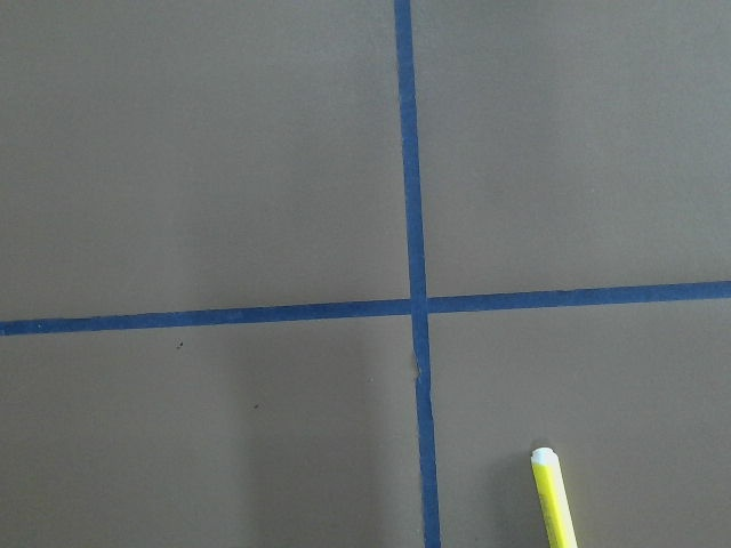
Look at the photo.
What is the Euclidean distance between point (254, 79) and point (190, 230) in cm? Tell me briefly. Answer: Roughly 10.7 cm in a straight line.
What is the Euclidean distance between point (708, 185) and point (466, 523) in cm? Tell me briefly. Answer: Roughly 25.3 cm in a straight line.
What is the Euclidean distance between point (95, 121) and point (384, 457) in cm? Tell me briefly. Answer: Roughly 29.4 cm in a straight line.
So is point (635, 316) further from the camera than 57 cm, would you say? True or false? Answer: False.
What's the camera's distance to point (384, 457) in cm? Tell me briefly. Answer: The depth is 33.6 cm.
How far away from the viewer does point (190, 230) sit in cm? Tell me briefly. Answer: Roughly 34.9 cm from the viewpoint.
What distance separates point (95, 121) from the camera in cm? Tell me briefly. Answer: It's 35.6 cm away.
